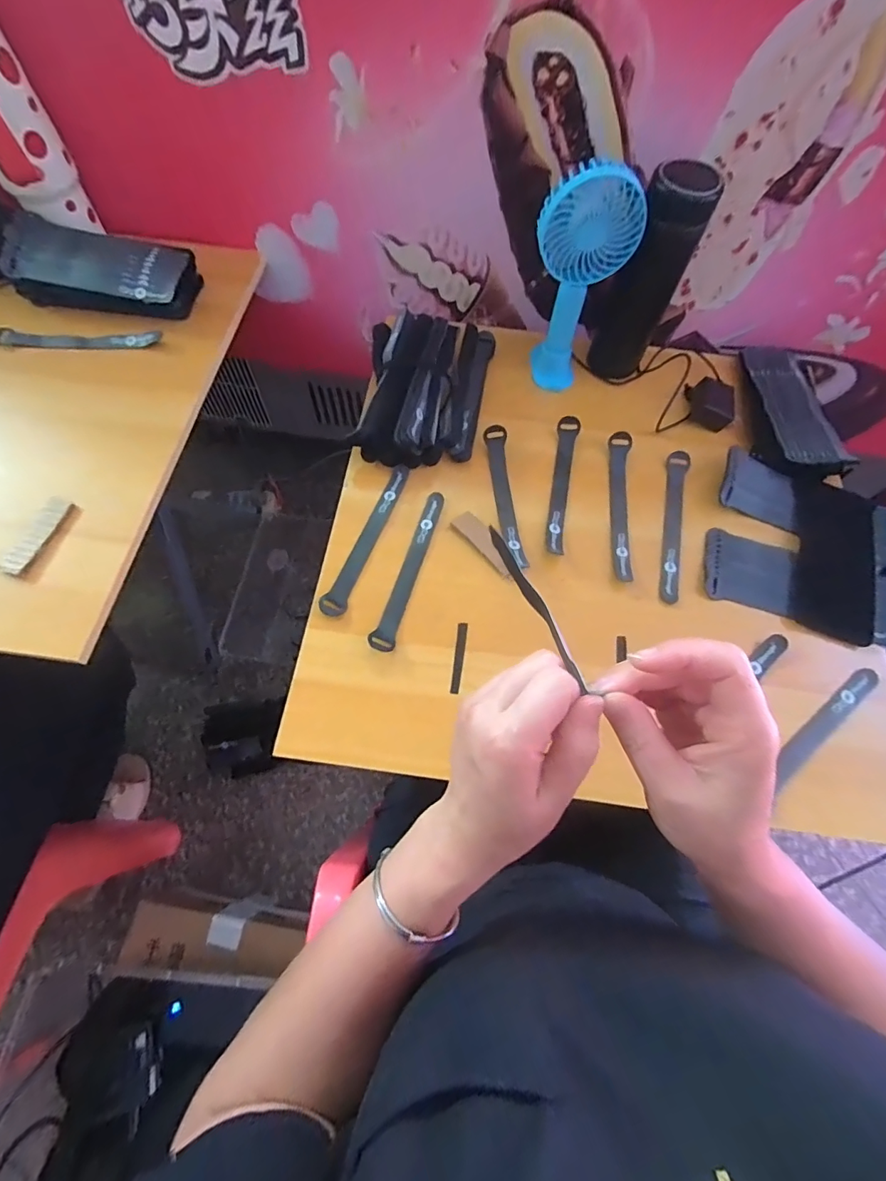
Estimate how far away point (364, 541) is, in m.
0.49
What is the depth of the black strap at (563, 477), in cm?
52.9
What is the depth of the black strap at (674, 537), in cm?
52.0
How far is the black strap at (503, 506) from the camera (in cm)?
51.5
